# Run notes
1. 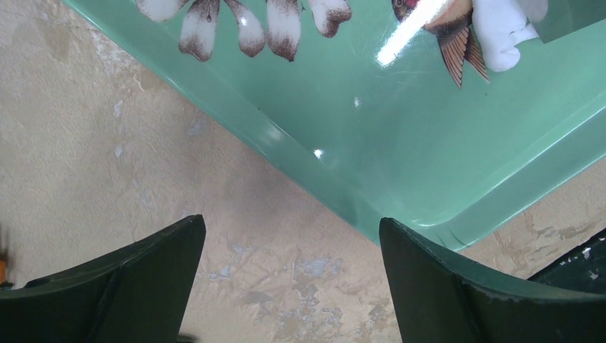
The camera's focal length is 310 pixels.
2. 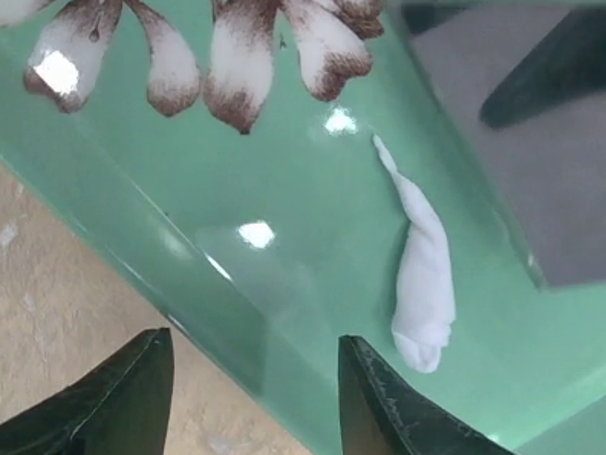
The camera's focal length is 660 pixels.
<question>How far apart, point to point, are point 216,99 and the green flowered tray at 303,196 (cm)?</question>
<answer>3.2</answer>
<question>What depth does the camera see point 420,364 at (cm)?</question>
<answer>17.3</answer>
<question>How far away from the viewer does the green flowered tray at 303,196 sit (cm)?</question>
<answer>15.8</answer>
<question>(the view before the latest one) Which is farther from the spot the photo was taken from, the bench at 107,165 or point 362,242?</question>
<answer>point 362,242</answer>
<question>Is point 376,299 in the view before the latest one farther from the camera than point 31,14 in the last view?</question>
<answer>Yes</answer>
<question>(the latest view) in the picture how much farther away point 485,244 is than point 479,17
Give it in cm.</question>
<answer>3.3</answer>
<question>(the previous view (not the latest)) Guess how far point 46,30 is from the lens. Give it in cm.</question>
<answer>12.4</answer>
